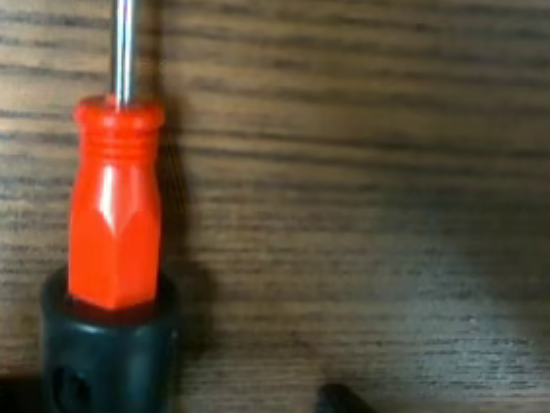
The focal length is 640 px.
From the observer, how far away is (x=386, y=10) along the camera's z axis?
0.08 m

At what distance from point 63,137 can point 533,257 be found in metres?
0.07

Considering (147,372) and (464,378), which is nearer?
(147,372)

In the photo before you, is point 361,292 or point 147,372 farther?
point 361,292

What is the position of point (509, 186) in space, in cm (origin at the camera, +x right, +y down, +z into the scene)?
(3.2, -0.3, 9.5)

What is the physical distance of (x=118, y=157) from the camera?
70 millimetres

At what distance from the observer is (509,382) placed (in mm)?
109

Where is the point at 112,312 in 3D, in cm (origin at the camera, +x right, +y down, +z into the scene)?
(-1.9, 1.3, 7.4)

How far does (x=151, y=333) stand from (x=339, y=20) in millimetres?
45

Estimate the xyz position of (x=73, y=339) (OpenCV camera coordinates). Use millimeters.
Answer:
(-24, 16, 73)

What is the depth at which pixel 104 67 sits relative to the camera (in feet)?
0.25

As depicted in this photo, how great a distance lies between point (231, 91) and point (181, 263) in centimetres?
2.5

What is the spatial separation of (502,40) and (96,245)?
2.27 inches

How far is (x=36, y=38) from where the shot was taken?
0.245 ft

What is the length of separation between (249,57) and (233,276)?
0.03 metres

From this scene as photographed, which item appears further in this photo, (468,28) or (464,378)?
(464,378)

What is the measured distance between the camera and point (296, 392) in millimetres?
102

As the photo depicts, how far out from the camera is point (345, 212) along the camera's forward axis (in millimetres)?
92

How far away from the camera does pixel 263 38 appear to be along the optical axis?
3.16 inches

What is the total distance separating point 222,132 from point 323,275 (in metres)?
0.03

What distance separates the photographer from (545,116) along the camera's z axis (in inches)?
3.62
